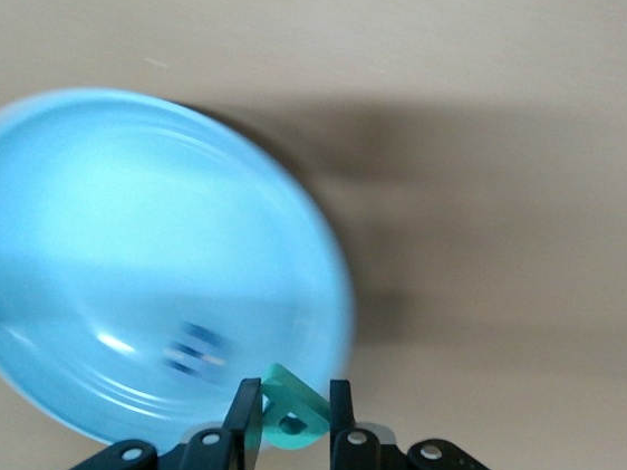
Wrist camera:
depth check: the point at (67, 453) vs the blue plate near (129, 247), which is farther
the point at (67, 453)

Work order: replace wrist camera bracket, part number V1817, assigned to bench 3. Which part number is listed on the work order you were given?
V1817

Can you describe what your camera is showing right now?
A light blue round dish sits on a plain beige surface, with a small green piece held between two black gripper fingers at the bottom edge.

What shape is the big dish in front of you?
Round

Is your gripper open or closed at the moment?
It is partly open, with its fingers on either side of an object.

